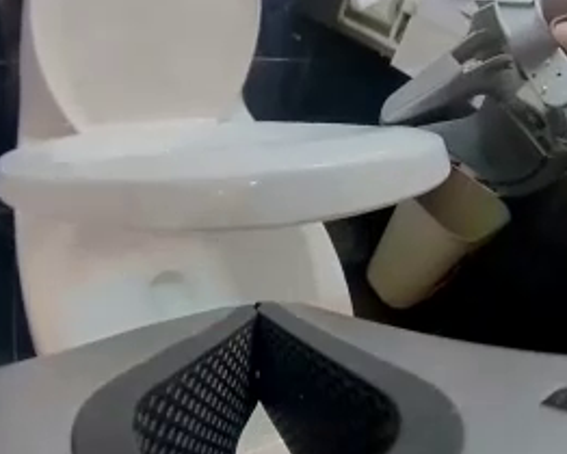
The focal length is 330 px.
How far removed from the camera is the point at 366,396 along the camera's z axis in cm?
7.5

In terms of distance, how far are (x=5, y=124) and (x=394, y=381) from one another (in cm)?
87.2

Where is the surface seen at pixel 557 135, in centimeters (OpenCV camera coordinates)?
(18.1, -4.9, 17.8)

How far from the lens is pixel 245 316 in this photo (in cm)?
10.7

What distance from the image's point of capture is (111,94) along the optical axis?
16.56 inches

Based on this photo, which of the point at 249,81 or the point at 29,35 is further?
the point at 249,81

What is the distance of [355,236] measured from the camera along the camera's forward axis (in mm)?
1021

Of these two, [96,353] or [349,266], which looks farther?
[349,266]

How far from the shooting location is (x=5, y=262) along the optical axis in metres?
0.671

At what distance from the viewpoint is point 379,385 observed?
7.2 cm

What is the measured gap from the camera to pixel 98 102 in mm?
418

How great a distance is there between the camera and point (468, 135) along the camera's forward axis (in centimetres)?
24.9

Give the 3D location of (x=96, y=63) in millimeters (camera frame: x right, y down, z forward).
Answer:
(-271, -225, 385)

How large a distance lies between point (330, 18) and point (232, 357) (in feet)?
2.354

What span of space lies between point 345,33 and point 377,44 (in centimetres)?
9.7

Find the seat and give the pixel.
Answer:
(221, 174)

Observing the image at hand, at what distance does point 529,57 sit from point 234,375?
0.237 m

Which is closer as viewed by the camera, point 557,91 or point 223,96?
point 557,91
